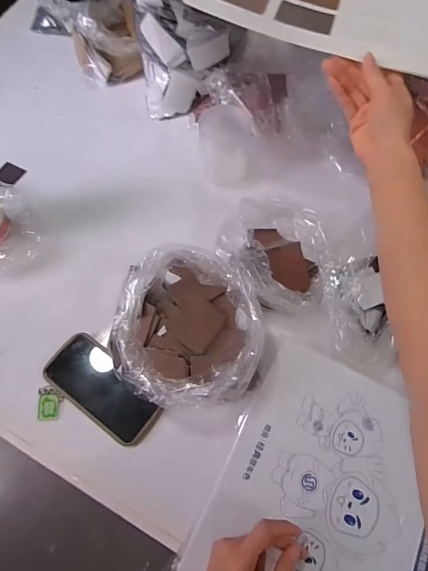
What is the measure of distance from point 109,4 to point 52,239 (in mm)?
529

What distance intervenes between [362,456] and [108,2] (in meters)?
0.943

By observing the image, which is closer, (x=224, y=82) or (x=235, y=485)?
(x=235, y=485)

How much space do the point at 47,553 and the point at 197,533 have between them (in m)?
0.911

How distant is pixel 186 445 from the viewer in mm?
494

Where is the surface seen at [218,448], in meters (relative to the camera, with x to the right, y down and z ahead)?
(0.005, 0.210, 0.485)

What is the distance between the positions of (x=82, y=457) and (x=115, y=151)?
526 millimetres

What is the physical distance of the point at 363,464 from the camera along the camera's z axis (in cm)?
46.3

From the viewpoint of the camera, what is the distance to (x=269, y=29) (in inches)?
17.37

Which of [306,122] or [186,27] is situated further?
[306,122]

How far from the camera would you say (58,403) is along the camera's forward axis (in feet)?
1.705

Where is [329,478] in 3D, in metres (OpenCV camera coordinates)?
(0.140, 0.234, 0.458)

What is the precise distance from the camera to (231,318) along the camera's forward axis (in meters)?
0.534

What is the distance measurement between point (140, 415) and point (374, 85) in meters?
0.480

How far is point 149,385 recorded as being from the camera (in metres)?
0.454

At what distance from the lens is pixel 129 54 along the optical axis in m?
0.747

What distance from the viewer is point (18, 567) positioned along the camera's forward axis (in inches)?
41.64

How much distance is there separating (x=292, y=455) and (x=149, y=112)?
0.649 m

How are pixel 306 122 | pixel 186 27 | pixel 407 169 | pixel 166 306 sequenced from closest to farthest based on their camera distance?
pixel 407 169
pixel 166 306
pixel 186 27
pixel 306 122

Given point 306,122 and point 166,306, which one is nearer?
point 166,306

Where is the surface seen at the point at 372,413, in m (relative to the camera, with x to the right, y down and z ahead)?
(0.205, 0.166, 0.487)

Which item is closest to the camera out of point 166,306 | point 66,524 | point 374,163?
point 374,163

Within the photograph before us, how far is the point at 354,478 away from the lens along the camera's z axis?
457 millimetres
